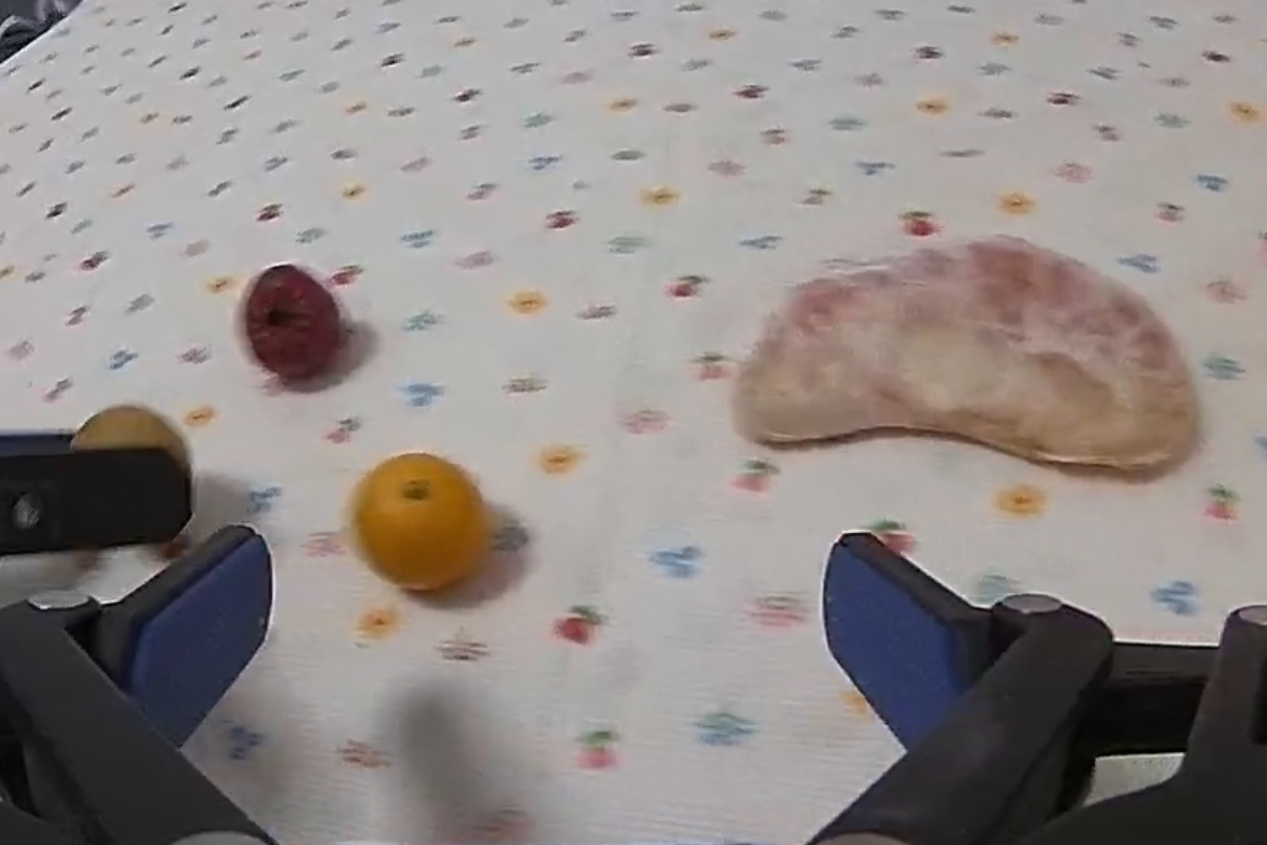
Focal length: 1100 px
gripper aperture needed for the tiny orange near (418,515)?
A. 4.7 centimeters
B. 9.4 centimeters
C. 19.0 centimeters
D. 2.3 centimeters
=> D. 2.3 centimeters
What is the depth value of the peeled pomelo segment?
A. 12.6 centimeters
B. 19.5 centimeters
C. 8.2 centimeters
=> B. 19.5 centimeters
